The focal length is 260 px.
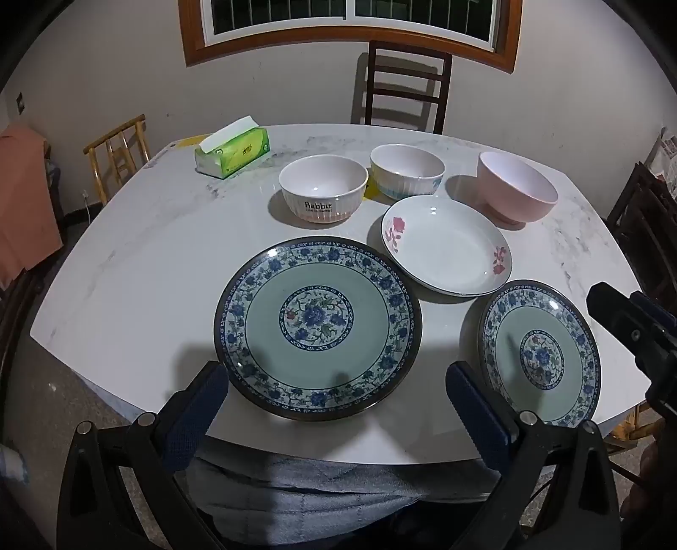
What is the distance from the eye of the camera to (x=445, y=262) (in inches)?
11.75

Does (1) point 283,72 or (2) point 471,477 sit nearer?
(2) point 471,477

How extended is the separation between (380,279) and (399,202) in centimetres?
12.3

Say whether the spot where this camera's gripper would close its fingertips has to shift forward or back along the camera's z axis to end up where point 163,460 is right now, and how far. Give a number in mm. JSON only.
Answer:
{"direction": "back", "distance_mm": 83}

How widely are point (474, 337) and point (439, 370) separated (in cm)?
5.7

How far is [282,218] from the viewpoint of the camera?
0.355 meters

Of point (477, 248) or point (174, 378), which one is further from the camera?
point (477, 248)

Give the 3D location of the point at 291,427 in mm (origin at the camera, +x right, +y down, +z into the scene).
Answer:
(-39, 120, 199)

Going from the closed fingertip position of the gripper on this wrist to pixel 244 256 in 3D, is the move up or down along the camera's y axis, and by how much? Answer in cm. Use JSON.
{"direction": "up", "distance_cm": 7.4}

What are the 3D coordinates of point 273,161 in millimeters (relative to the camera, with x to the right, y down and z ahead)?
(-127, -251, 465)

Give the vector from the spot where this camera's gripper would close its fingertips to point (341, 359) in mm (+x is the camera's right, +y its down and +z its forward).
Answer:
(4, 30, 99)

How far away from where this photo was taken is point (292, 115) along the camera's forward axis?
1.027 metres

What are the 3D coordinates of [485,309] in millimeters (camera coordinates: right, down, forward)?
(153, 22, 238)

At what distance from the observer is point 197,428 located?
6.9cm

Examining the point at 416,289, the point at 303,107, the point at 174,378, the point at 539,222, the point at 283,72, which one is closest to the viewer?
the point at 174,378

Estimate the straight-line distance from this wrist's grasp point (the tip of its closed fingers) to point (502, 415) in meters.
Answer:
0.086

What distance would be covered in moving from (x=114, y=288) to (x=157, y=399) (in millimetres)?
207

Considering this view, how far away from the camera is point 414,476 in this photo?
190 mm

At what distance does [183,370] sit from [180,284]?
117 millimetres

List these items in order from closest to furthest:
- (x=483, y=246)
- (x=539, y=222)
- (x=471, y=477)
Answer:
(x=471, y=477), (x=483, y=246), (x=539, y=222)

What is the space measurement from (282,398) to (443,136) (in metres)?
0.703

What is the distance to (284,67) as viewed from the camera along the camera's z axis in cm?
82.6

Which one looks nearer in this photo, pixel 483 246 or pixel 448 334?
pixel 448 334

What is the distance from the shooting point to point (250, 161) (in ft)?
1.530

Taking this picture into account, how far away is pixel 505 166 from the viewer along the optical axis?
36.2 centimetres

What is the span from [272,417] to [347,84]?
1244 millimetres

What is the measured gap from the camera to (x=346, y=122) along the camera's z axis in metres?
1.065
